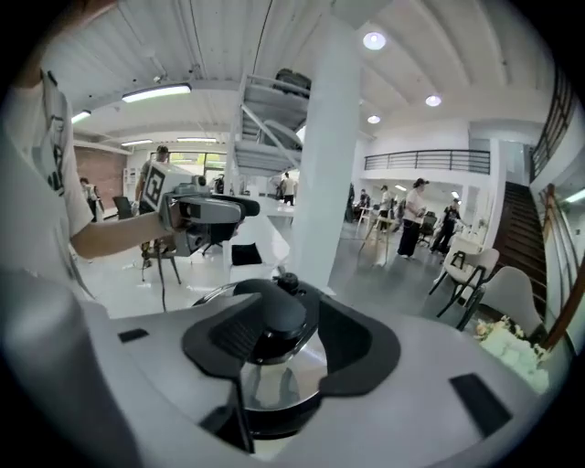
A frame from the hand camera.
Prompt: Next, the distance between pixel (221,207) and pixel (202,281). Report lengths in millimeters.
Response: 1846

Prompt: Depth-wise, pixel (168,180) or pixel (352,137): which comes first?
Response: pixel (168,180)

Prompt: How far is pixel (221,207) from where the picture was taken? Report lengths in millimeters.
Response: 156

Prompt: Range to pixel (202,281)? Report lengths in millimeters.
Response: 1509

